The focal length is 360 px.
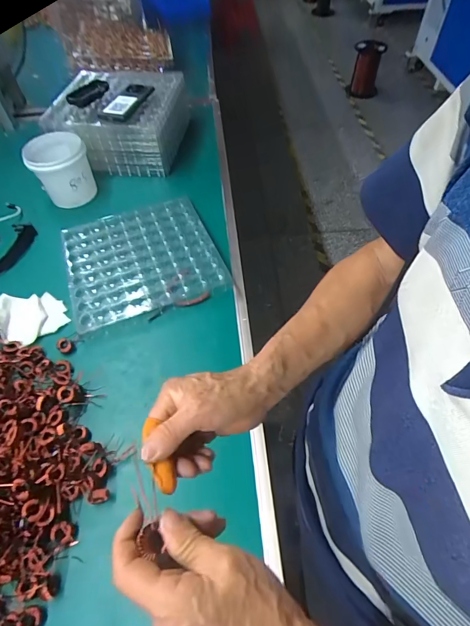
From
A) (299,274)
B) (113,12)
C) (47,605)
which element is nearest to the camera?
(47,605)

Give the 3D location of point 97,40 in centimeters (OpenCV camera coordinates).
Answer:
(-38.7, -77.0, 103.0)

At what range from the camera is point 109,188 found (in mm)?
893

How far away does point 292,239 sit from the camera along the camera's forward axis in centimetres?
173.2

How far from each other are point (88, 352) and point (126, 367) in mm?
74

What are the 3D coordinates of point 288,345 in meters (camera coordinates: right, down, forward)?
(0.051, 0.032, 0.349)

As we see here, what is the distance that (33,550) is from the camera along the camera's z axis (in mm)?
444

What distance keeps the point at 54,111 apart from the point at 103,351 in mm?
584

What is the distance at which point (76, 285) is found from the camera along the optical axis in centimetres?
68.4

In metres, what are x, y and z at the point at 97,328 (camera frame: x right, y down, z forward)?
(-0.237, 0.026, 0.627)

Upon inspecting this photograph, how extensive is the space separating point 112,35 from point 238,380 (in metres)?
1.20

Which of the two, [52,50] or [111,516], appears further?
[52,50]

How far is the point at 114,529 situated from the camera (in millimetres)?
488

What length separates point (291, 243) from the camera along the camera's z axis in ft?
5.63

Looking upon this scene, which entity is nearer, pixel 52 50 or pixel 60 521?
pixel 60 521

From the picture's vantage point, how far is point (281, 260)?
1.68 meters

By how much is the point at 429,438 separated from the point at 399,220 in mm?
196

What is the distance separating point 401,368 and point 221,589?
182 mm

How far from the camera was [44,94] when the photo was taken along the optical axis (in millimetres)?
1209

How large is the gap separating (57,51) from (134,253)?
2.385 feet

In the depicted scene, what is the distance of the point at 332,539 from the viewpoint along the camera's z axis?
0.36 meters

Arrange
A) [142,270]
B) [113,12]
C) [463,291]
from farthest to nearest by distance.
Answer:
[113,12], [142,270], [463,291]

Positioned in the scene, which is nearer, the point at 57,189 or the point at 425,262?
the point at 425,262
